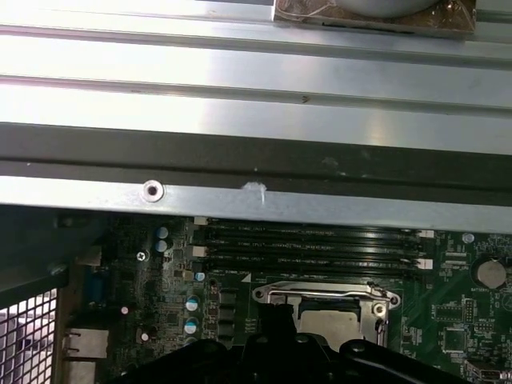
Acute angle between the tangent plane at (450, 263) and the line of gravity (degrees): 89
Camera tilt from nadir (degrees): 3
